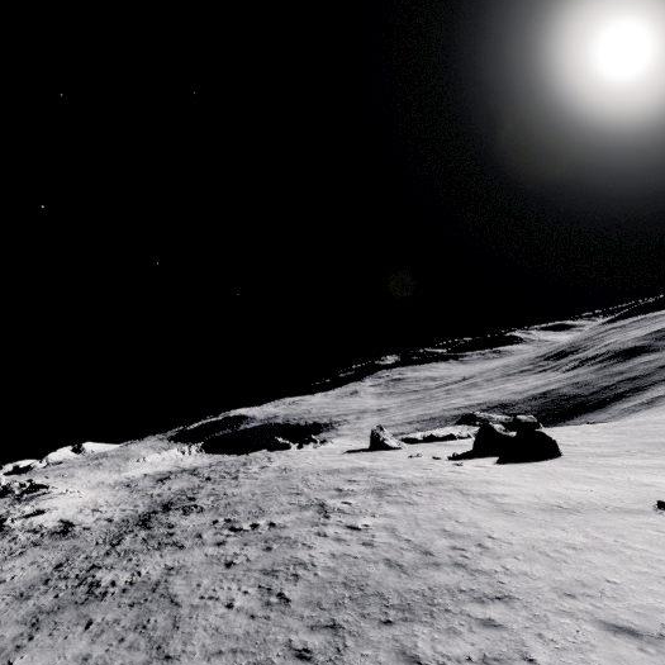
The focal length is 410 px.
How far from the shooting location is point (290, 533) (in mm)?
16899

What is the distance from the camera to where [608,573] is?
9.53 meters

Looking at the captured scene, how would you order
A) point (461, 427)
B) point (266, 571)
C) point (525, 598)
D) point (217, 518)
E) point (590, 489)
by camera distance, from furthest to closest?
1. point (461, 427)
2. point (217, 518)
3. point (590, 489)
4. point (266, 571)
5. point (525, 598)

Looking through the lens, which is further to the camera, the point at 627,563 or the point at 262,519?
the point at 262,519

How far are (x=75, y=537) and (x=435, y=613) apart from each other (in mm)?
29248

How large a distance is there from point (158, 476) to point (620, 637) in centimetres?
5207

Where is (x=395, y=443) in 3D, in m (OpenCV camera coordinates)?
(6.56, 11.78, 40.96)

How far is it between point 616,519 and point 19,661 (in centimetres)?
1924

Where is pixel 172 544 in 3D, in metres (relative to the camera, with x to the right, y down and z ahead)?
(-7.94, 10.73, 20.00)

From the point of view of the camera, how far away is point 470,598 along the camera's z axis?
938cm

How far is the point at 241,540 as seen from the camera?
17631mm

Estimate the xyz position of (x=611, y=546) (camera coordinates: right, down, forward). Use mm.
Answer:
(7946, 6182, 11080)

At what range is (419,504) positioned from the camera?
17.5 meters

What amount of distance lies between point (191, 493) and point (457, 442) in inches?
1092

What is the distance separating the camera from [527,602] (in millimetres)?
8783

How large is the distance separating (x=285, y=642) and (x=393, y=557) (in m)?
4.48

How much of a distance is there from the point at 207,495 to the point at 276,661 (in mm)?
23772

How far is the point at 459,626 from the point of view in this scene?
844 cm

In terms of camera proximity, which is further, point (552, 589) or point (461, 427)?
point (461, 427)

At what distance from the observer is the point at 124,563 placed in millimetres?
18997

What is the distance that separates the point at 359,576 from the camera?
1168 cm

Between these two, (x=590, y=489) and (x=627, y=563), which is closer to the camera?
(x=627, y=563)

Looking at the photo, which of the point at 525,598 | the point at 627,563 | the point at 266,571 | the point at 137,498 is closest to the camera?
the point at 525,598
